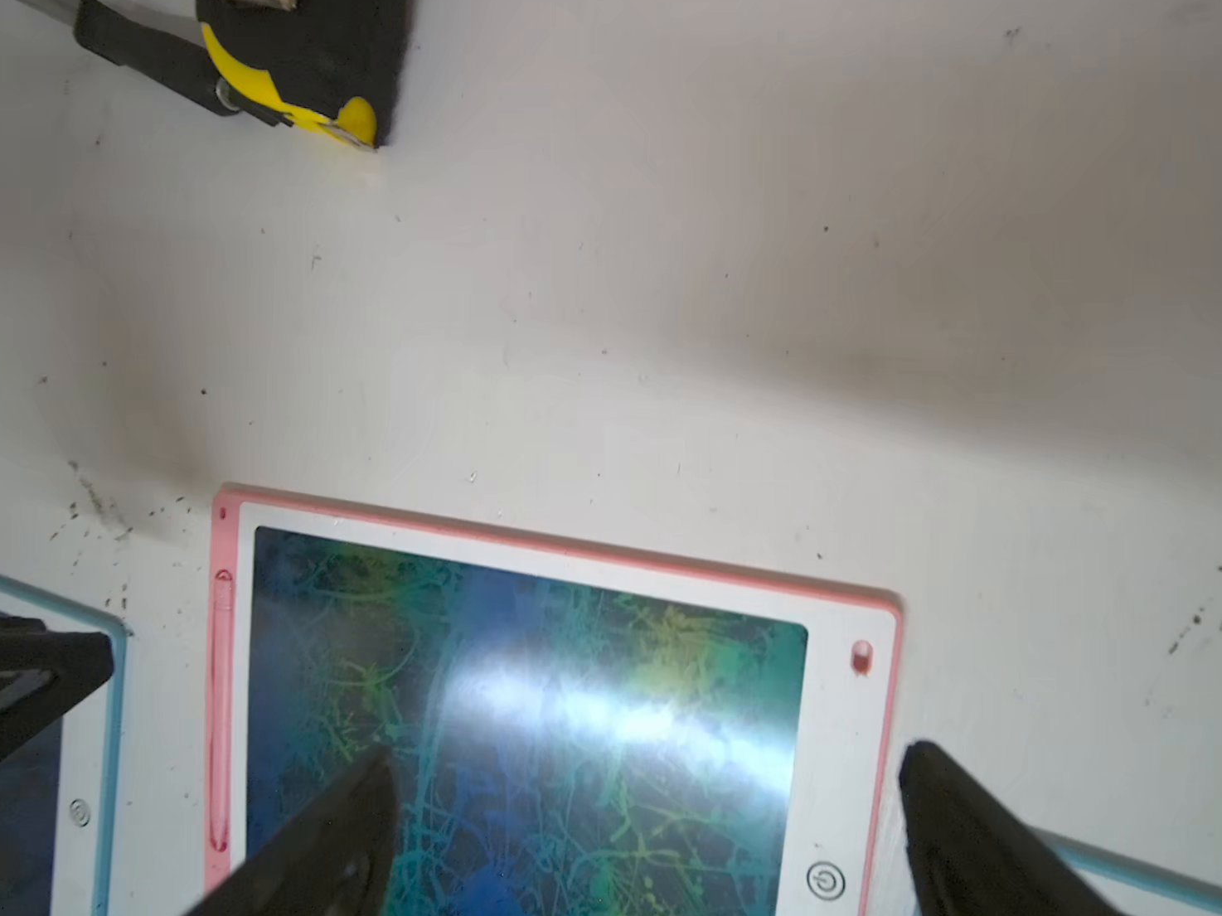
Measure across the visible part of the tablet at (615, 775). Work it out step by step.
Actual span ≈ 27.9 cm
Opposite edges: (209, 714), (876, 815)
Span in pixels = √((876 - 209)² + (815 - 714)²) = 675 px
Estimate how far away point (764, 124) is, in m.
0.187
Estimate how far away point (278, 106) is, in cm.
19.4
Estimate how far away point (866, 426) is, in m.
0.185
